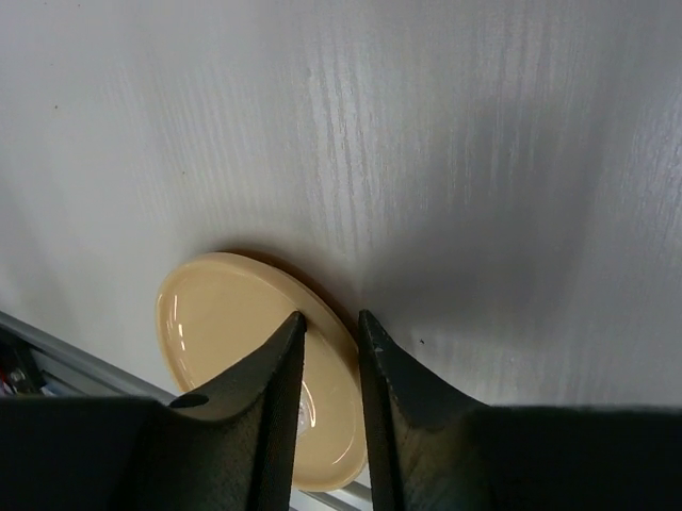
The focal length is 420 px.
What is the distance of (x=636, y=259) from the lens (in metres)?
0.096

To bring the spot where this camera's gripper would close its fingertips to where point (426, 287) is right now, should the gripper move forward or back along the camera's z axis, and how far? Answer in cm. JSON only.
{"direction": "back", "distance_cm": 2.0}

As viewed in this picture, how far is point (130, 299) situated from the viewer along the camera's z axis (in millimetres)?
236

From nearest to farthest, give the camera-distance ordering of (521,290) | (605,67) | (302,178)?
(605,67) < (521,290) < (302,178)

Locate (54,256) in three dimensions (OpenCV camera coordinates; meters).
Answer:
(-0.184, -0.002, 0.265)

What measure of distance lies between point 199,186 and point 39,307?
248 mm

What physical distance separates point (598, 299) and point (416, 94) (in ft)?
0.227

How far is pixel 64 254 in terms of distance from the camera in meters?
0.257

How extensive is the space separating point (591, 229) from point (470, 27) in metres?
0.055

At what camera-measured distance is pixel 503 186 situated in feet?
0.343

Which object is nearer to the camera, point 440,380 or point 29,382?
point 440,380

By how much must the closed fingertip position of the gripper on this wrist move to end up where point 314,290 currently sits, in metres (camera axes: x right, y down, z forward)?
(-0.006, -0.009, 0.006)

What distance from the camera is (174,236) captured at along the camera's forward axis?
7.37 inches

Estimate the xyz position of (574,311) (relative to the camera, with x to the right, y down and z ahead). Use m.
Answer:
(0.061, 0.014, 0.108)

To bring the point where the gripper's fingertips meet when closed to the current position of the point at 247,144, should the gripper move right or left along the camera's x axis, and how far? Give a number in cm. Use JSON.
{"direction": "left", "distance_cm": 2.8}

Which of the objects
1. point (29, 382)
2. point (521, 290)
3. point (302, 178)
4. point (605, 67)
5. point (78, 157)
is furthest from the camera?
point (29, 382)

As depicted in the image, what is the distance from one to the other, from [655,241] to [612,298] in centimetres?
1.7

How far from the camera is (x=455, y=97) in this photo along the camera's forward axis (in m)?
0.101

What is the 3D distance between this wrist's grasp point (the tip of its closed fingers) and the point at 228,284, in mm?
47

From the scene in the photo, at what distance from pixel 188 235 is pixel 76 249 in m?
0.111

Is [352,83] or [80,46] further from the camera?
[80,46]

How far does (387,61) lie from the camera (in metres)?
0.106

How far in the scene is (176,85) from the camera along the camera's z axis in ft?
0.485

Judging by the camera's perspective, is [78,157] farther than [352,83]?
Yes

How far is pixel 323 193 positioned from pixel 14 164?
0.217 metres

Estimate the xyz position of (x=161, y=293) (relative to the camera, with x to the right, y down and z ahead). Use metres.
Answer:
(-0.082, 0.016, 0.191)

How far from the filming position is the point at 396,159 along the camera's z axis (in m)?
0.116
